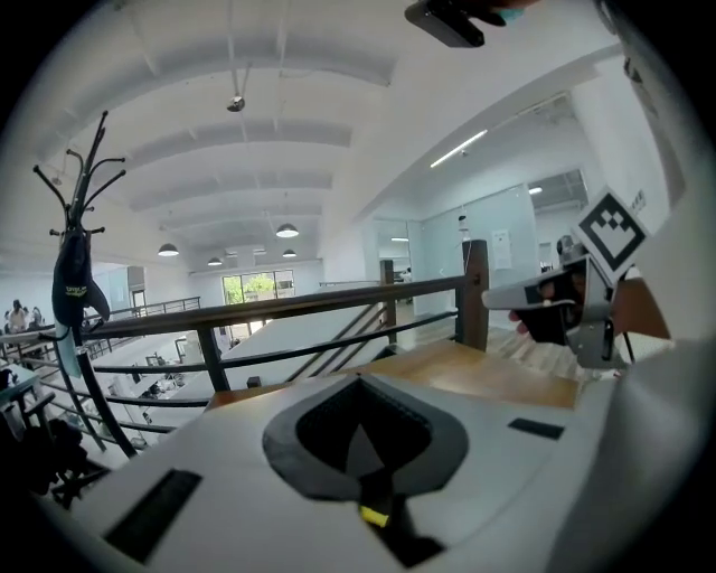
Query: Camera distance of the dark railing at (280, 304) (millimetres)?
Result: Roughly 591 mm.
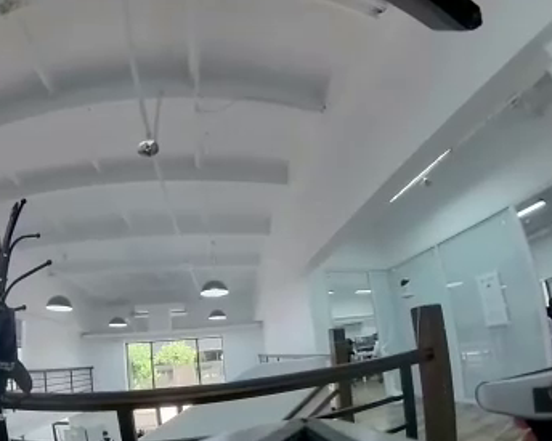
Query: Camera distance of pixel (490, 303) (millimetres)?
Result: Roughly 2363 mm.
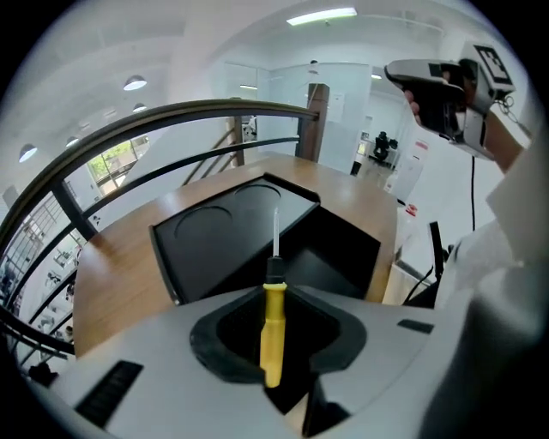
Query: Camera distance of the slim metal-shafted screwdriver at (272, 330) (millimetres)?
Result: Roughly 90 mm.
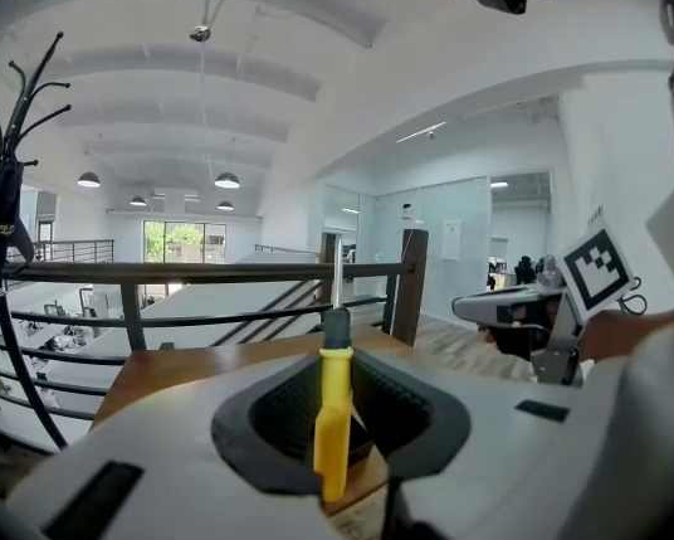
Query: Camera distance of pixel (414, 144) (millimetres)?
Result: Roughly 3245 mm.
